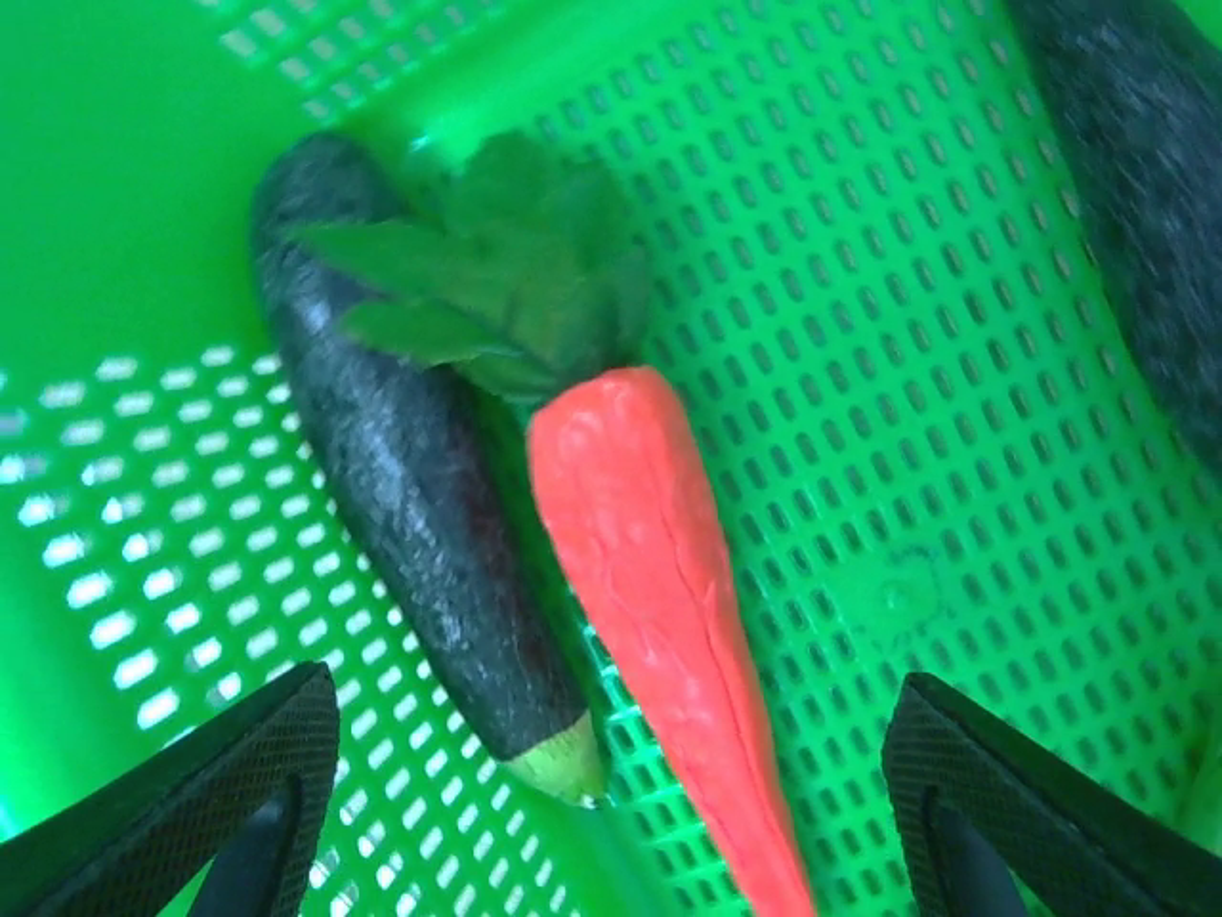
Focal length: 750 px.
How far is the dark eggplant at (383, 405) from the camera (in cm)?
16.3
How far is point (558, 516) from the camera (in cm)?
15.1
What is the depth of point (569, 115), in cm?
17.3
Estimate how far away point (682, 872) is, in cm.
19.3
